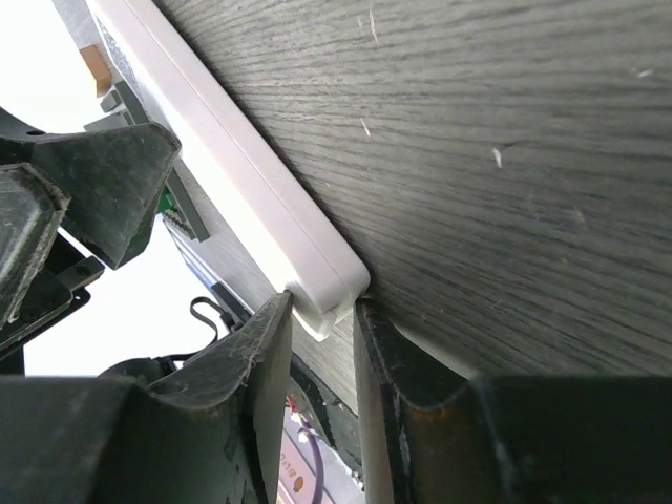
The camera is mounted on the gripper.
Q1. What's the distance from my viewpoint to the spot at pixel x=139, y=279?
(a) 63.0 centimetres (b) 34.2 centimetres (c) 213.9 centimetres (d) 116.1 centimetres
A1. (a)

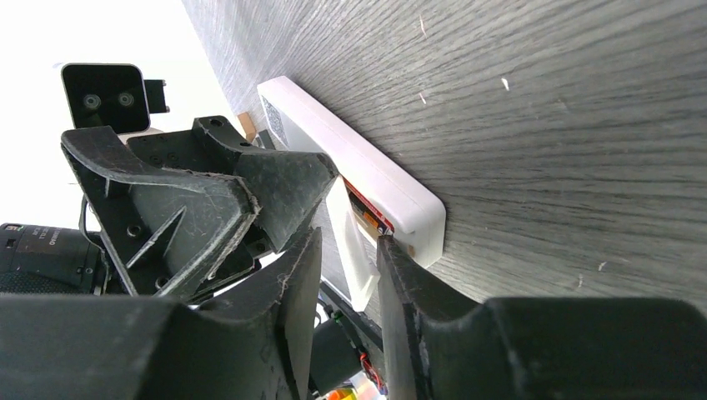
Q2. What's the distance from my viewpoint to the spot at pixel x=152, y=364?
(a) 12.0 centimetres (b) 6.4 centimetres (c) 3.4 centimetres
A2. (c)

